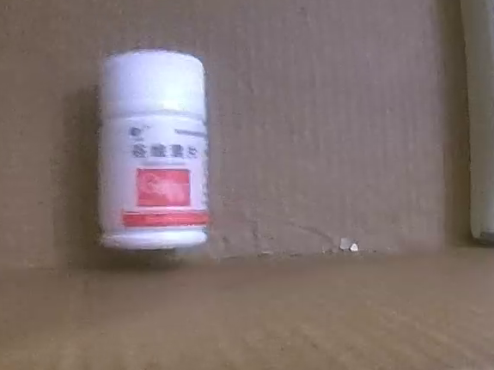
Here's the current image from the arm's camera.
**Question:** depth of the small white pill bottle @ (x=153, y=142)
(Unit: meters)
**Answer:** 0.121 meters from the camera.

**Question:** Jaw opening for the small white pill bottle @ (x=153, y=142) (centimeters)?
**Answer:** 2.5 centimeters wide.

